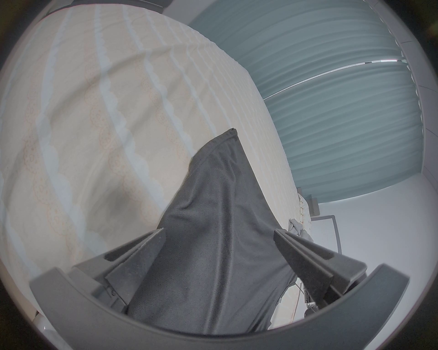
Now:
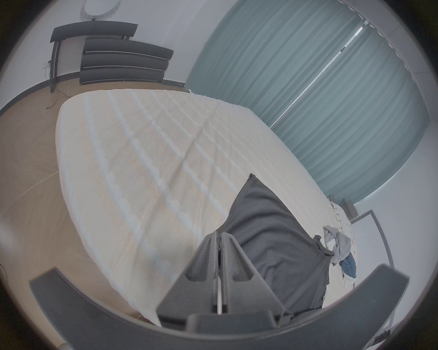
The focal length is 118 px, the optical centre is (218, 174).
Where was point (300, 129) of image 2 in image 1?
[293, 113]
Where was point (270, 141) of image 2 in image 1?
[260, 110]
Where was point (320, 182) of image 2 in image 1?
[293, 171]
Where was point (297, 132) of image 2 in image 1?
[289, 114]
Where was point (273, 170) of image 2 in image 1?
[255, 140]
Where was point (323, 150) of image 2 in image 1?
[308, 143]
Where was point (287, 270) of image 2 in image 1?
[243, 278]
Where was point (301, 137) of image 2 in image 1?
[291, 121]
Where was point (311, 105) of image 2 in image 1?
[314, 94]
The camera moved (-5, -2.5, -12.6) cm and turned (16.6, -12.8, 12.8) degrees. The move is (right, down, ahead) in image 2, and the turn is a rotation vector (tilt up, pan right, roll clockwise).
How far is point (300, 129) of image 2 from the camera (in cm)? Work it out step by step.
Match in image 1: (293, 113)
Lens distortion: too large to triangulate
Depth by eye ≈ 122.1 cm
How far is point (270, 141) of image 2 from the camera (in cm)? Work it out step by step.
Match in image 1: (260, 110)
Lens distortion: too large to triangulate
Depth by eye ≈ 82.9 cm
